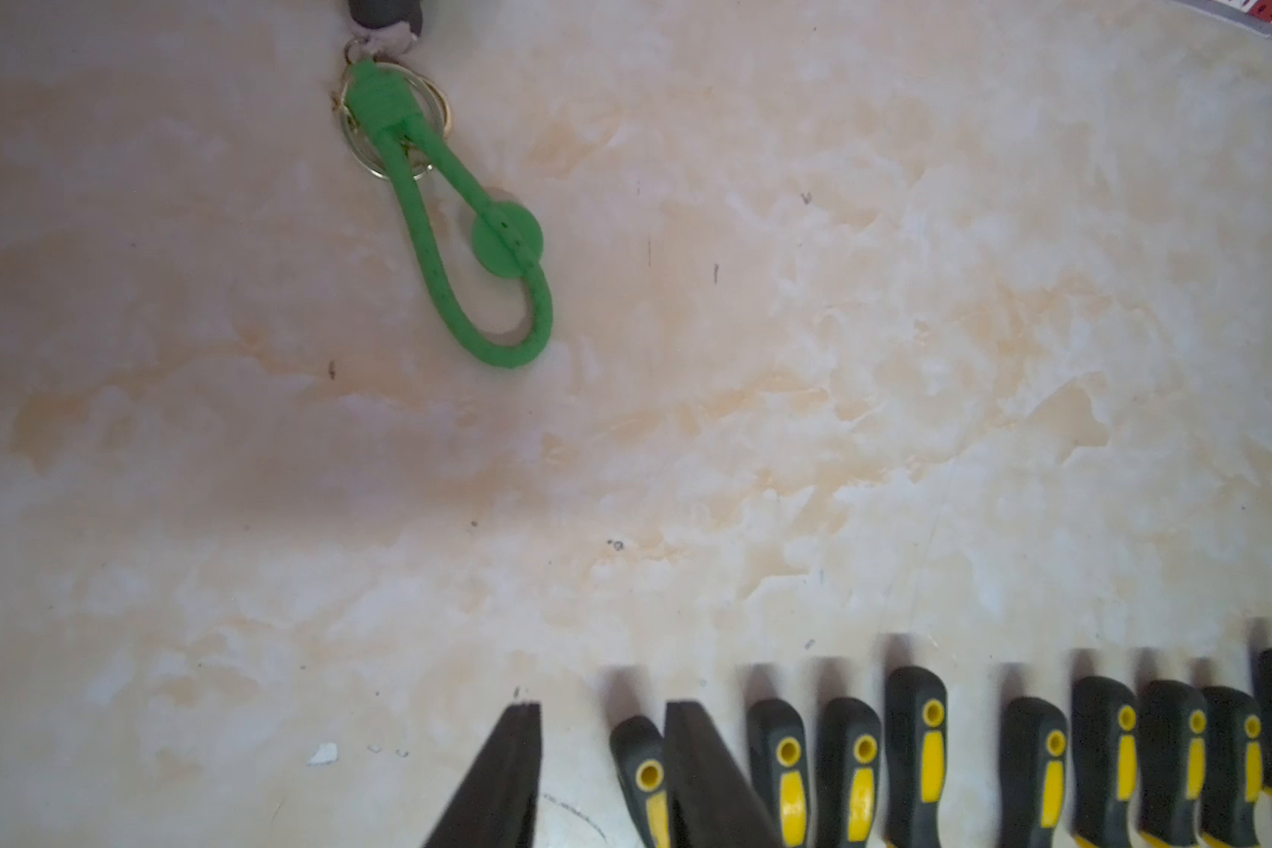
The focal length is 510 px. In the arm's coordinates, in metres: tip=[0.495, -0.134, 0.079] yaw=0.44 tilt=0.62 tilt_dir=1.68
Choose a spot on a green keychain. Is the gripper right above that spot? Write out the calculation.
Green keychain: at (379, 104)
Where the gripper would land: (553, 639)
Error right in the image ~ -0.054 m
Error up in the image ~ 0.148 m
Image right, in the arm's axes = (cos(yaw), sin(yaw)) = (cos(0.44), sin(0.44)) = (0.905, 0.426)
Image up, in the arm's axes = (-sin(yaw), cos(yaw)) = (-0.426, 0.905)
Move = error right * image right + error up * image up = -0.054 * (0.905, 0.426) + 0.148 * (-0.426, 0.905) = (-0.112, 0.111) m
Goal = tip + move = (0.495, -0.134) + (-0.112, 0.111) = (0.383, -0.023) m
Distance to move = sqrt((-0.112)**2 + 0.111**2) = 0.158 m
Lined up (within 0.02 m)? 0.158 >= 0.02, so no
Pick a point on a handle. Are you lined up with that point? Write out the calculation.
Handle: at (849, 732)
Where the gripper would land: (553, 639)
Error right in the image ~ 0.094 m
Error up in the image ~ -0.030 m
Image right, in the arm's axes = (cos(yaw), sin(yaw)) = (cos(0.44), sin(0.44)) = (0.905, 0.426)
Image up, in the arm's axes = (-sin(yaw), cos(yaw)) = (-0.426, 0.905)
Move = error right * image right + error up * image up = 0.094 * (0.905, 0.426) + (-0.030) * (-0.426, 0.905) = (0.098, 0.013) m
Goal = tip + move = (0.495, -0.134) + (0.098, 0.013) = (0.593, -0.121) m
Distance to move = sqrt(0.098**2 + 0.013**2) = 0.099 m
Lined up (within 0.02 m)? 0.099 >= 0.02, so no
